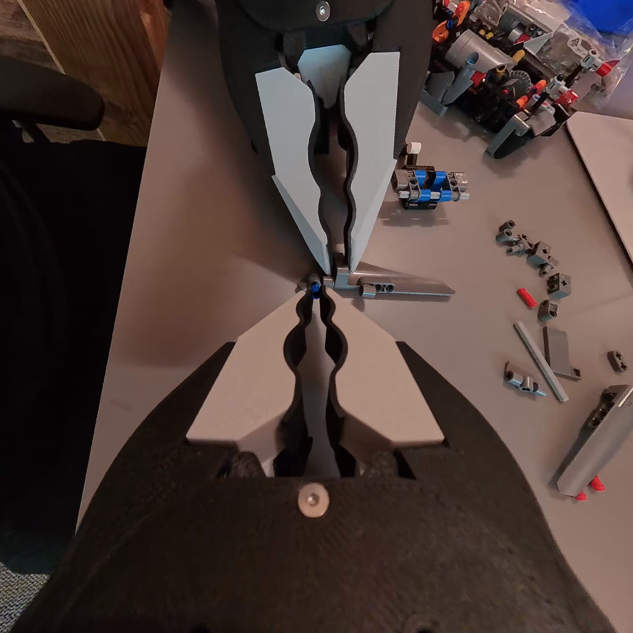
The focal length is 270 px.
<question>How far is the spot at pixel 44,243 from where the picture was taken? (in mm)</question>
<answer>222 millimetres.</answer>
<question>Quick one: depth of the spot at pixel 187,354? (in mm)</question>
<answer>144 millimetres.</answer>
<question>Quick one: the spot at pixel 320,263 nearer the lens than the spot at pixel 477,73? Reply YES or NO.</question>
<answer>YES.</answer>
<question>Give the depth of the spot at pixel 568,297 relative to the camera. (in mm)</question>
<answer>203 millimetres.</answer>
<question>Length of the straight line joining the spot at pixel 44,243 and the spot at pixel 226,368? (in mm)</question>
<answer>256 millimetres.</answer>
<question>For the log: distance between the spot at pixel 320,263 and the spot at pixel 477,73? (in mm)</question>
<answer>227 millimetres.</answer>
